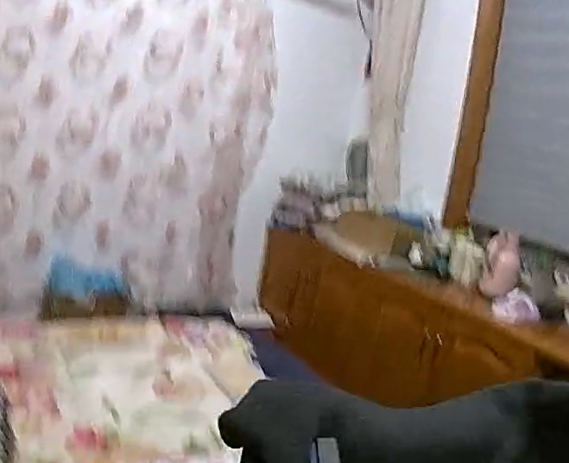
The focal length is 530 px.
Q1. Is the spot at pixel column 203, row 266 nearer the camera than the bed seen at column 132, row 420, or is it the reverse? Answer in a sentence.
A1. In the comparison between the spot at pixel column 203, row 266 and the bed seen at column 132, row 420, the closer to the camera is the bed seen at column 132, row 420.

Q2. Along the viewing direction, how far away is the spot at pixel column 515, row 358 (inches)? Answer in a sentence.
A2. The spot at pixel column 515, row 358 is at a depth of 56.4 in.

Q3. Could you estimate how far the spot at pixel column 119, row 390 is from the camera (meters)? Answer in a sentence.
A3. In camera coordinates, the spot at pixel column 119, row 390 has a depth of 1.188 m.

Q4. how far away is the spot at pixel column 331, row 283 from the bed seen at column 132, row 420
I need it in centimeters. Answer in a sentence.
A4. Between the bed seen at column 132, row 420 and the spot at pixel column 331, row 283, the distance is 123.3 cm.

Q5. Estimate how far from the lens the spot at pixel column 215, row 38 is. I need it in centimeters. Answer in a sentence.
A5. The distance between the lens and the spot at pixel column 215, row 38 is 225.0 cm.

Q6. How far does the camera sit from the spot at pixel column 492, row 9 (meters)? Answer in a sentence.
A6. Measured from the camera, the spot at pixel column 492, row 9 is 2.055 m away.

